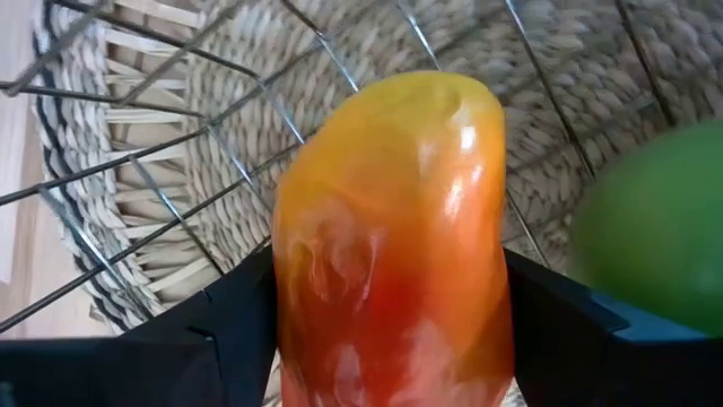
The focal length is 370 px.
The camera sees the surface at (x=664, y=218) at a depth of 9 cm.
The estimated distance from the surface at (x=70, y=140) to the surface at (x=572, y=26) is 21 cm.
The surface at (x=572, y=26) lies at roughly 13 cm from the camera.
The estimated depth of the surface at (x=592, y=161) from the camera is 14 cm.
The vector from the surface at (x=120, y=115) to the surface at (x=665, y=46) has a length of 21 cm.
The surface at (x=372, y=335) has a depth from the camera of 7 cm.
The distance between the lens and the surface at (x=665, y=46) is 13 cm.
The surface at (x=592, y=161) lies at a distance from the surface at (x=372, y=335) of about 12 cm.
